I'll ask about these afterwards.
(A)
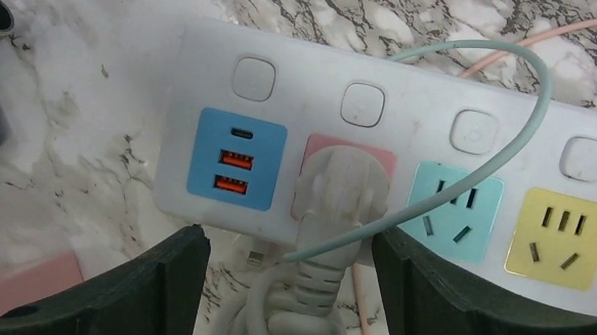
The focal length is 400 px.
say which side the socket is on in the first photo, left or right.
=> right
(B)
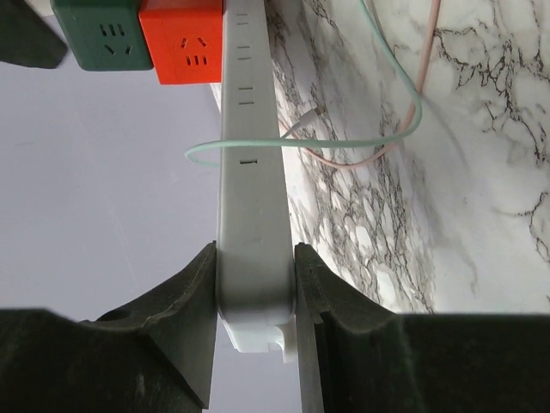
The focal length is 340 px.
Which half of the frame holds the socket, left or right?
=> left
